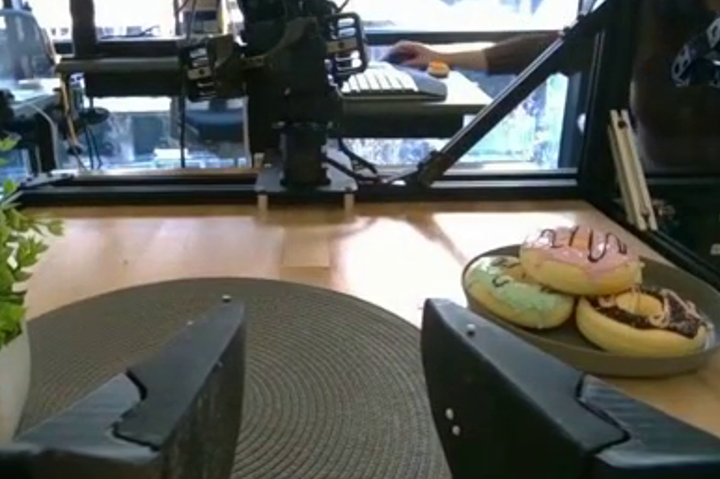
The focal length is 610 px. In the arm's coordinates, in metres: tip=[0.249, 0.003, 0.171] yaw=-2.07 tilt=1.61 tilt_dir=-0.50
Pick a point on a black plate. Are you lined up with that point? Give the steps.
Black plate: at (601, 360)
Going straight down, the gripper lands: below the picture
Error right in the picture ~ 0.198 m
Error up in the picture ~ 0.256 m
Picture right, in the arm's axes = (cos(yaw), sin(yaw)) = (cos(-2.07), sin(-2.07)) = (-0.479, -0.878)
Picture up, in the arm's axes = (-sin(yaw), cos(yaw)) = (0.878, -0.479)
Move = error right * picture right + error up * picture up = 0.198 * (-0.479, -0.878) + 0.256 * (0.878, -0.479) = (0.130, -0.296) m
New position = tip + move = (0.249, 0.003) + (0.130, -0.296) = (0.379, -0.293) m
Length of the move = sqrt(0.130**2 + (-0.296)**2) = 0.323 m
Lined up (within 0.02 m)? 0.323 >= 0.02, so no
